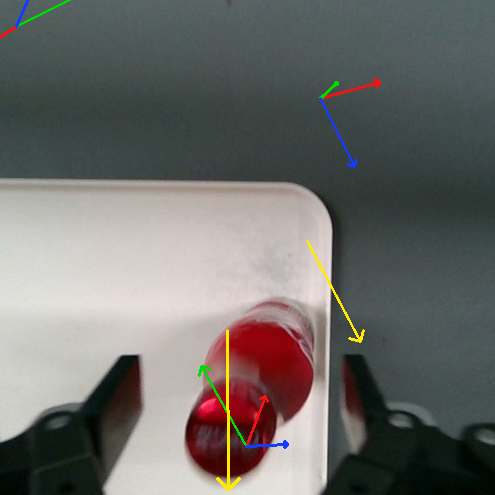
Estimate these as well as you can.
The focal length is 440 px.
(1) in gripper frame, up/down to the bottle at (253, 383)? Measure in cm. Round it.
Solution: 1 centimeter down in the wrist view.
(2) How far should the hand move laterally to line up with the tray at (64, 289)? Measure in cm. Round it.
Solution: Around 14 centimeters left.
